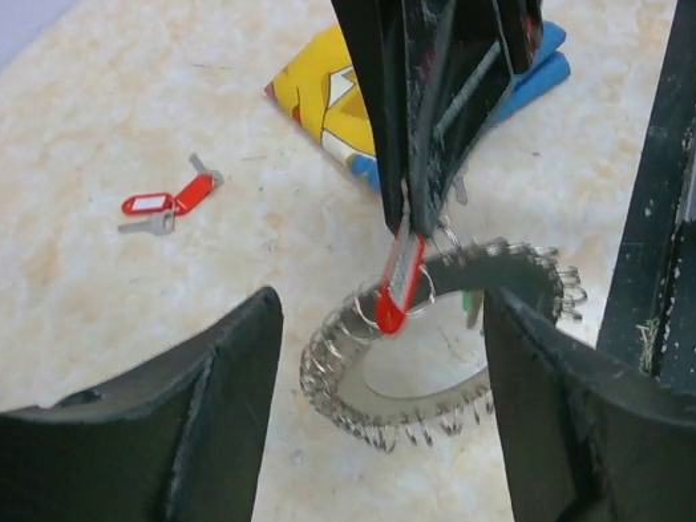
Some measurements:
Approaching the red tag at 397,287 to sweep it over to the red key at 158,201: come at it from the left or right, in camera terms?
right
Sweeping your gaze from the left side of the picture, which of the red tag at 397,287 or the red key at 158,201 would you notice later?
the red tag
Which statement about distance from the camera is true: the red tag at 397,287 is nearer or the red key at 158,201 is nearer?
the red tag is nearer
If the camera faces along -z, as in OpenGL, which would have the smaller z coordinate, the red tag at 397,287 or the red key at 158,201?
the red key
